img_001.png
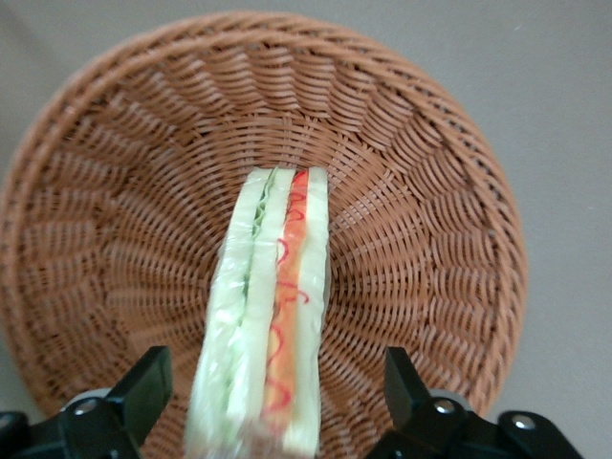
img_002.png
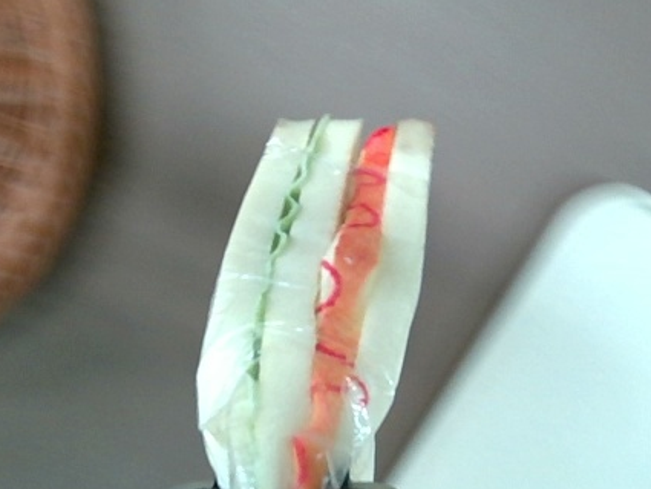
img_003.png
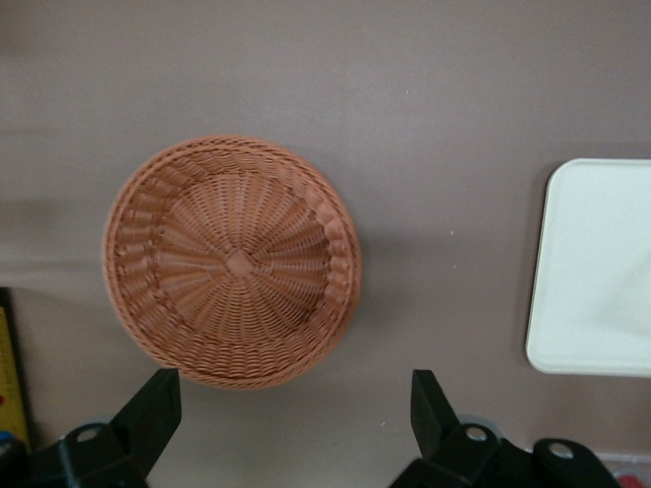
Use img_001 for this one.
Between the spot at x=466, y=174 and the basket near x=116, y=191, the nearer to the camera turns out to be the spot at x=466, y=174.
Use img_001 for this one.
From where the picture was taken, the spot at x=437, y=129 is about 18.5 cm away.
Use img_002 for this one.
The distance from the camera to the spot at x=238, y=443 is 12.1 cm.
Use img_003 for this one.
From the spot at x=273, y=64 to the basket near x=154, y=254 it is 26.7 cm.
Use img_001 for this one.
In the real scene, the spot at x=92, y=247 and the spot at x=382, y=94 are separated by 20.2 cm, point to point.
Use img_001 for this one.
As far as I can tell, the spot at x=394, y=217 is 23.3 cm from the camera.
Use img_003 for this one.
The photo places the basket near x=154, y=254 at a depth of 48.4 cm.
